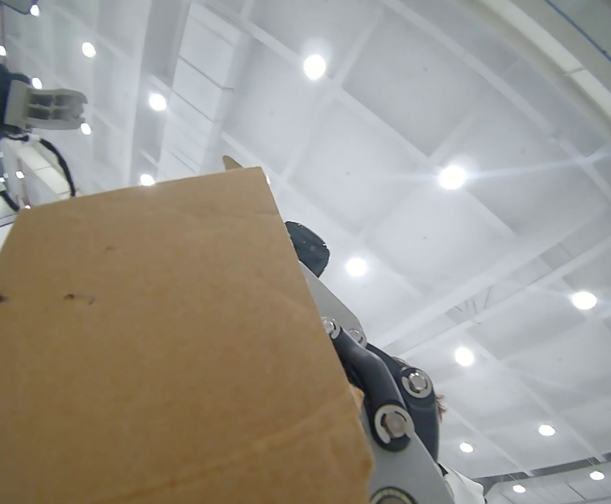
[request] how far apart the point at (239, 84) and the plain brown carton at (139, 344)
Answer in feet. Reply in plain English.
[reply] Best guess: 20.0 ft.
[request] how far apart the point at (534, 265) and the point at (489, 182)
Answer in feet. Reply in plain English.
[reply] Best guess: 5.4 ft.
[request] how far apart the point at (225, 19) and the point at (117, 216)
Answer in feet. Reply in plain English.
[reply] Best guess: 19.4 ft.
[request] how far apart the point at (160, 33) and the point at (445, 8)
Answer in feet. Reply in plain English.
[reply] Best guess: 16.7 ft.
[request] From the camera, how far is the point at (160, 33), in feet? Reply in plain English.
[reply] 14.8 ft, roughly.
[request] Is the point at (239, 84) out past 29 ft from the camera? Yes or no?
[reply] No
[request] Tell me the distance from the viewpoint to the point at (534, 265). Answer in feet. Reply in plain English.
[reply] 13.3 ft from the camera.
